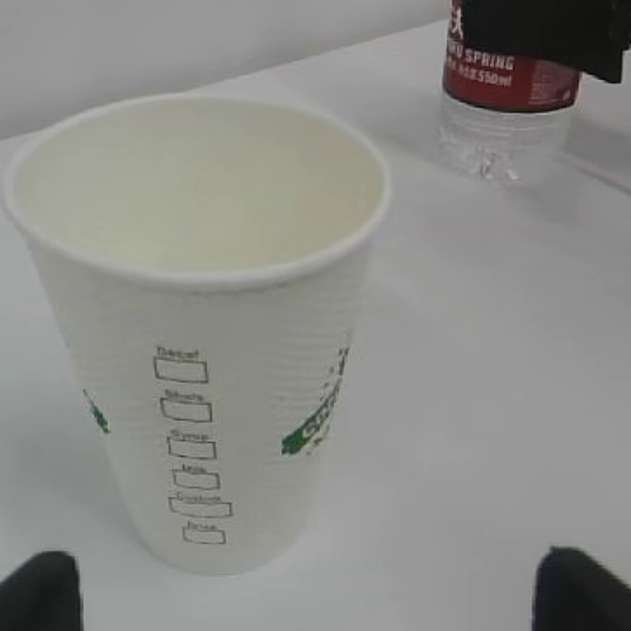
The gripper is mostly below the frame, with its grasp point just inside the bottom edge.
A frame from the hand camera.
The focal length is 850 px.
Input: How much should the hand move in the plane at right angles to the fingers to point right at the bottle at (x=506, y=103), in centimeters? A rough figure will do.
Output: 10 cm to the right, 5 cm up.
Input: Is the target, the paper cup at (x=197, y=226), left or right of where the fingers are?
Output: Left.
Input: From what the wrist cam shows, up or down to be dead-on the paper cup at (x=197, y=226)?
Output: Up.
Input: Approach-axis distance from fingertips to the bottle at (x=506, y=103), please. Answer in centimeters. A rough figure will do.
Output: 33 cm.
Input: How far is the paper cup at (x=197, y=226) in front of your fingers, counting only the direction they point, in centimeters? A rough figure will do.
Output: 15 cm.
